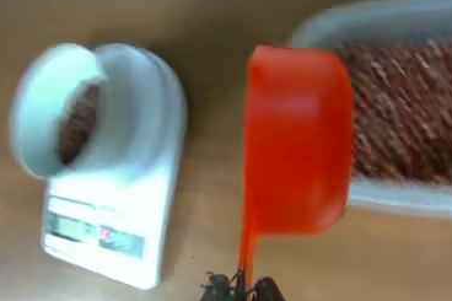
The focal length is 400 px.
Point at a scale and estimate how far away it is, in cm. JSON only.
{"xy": [109, 193], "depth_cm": 38.4}
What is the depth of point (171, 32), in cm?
42.0
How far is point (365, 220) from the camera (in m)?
0.293
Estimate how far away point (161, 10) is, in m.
0.433
